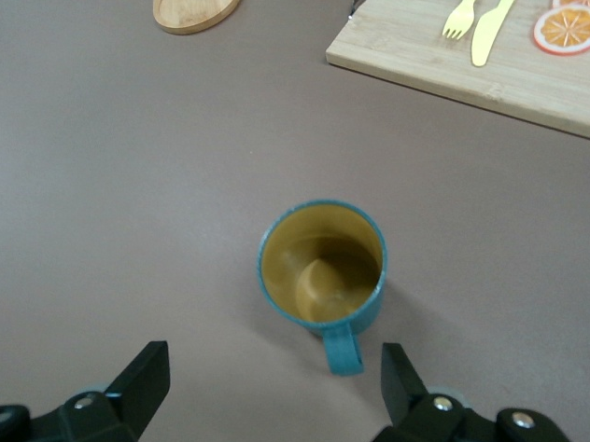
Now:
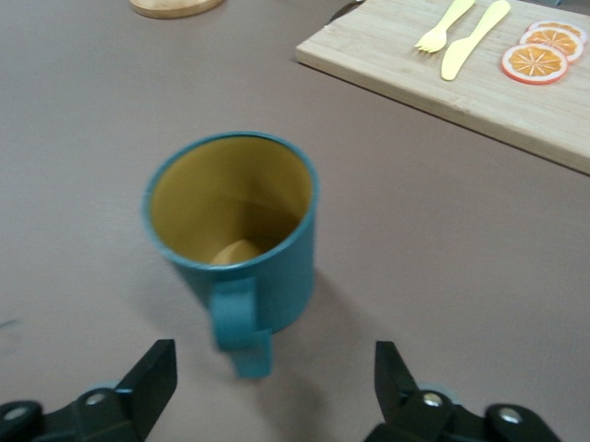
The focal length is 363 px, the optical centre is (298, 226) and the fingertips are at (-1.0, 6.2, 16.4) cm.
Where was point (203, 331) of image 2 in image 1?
[305, 338]
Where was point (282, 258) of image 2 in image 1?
[368, 306]
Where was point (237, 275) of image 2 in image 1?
[339, 325]
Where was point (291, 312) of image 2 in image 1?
[370, 319]
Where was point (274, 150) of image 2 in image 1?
[341, 211]
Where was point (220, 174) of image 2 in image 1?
[300, 227]
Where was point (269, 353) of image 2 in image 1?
[359, 356]
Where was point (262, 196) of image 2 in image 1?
[333, 233]
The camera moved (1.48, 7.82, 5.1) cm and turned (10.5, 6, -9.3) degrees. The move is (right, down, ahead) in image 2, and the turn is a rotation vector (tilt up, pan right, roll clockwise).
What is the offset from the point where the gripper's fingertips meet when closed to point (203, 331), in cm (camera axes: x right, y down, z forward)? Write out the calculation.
Same point in image 1: (305, 338)
Lens distortion: small
Corrected for the turn = (305, 338) rotated by (-10.5, -6, 9.3) degrees = (241, 413)
Shift in y = 413 - 331 = 82 px
Pixels from centre = 413 - 226 = 187 px
Depth = (focal length * move down - pixels from centre * move ahead) / shift = (363 * 7.82 - 187 * 5.1) / 82 = (2838.66 - 953.7) / 82 = 1884.96 / 82 = 23.0 cm
Right of the camera = (x - centre x) * depth / focal length = (203 - 298) * 23.0 / 363 = -6.0 cm
Down from the camera = (y - centre y) * depth / focal length = (331 - 226) * 23.0 / 363 = 6.7 cm
From the fingertips = (right, down, depth) - fingertips = (-6.0, 6.7, 23.0) - (-1.0, 6.2, 16.4) = (-5.0, 0.5, 6.6) cm
Between the fingers? no
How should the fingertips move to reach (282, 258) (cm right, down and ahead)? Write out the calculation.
Same point in image 1: (368, 306)
Lens distortion: small
Corrected for the turn = (368, 306) rotated by (-10.5, -6, 9.3) degrees = (312, 386)
Shift in y = 386 - 258 = 128 px
Pixels from centre = 386 - 226 = 160 px
Depth = (focal length * move down - pixels from centre * move ahead) / shift = (363 * 7.82 - 160 * 5.1) / 128 = (2838.66 - 816) / 128 = 2022.66 / 128 = 15.8 cm
Right of the camera = (x - centre x) * depth / focal length = (282 - 298) * 15.8 / 363 = -0.7 cm
Down from the camera = (y - centre y) * depth / focal length = (258 - 226) * 15.8 / 363 = 1.4 cm
From the fingertips = (right, down, depth) - fingertips = (-0.7, 1.4, 15.8) - (-1.0, 6.2, 16.4) = (0.3, -4.8, -0.6) cm
Between the fingers? no
